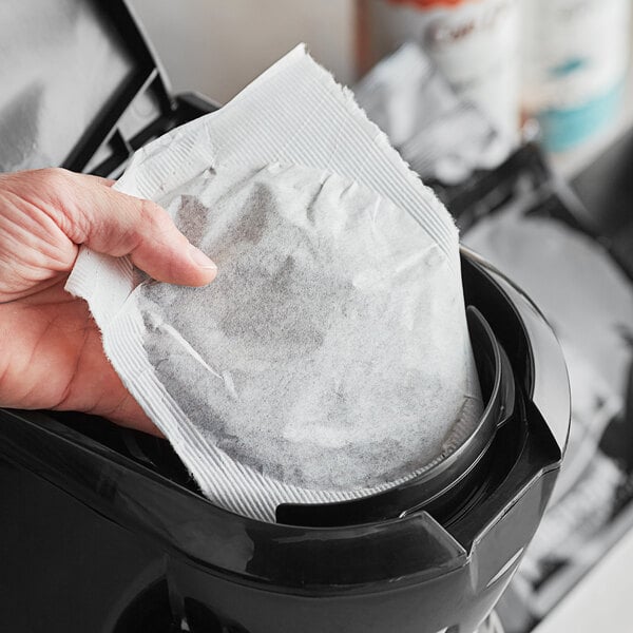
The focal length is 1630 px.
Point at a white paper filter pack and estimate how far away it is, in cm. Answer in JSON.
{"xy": [294, 304], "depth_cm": 53.6}
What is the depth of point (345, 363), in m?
0.532
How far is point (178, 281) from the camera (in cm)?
54.0
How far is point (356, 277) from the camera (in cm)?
53.7
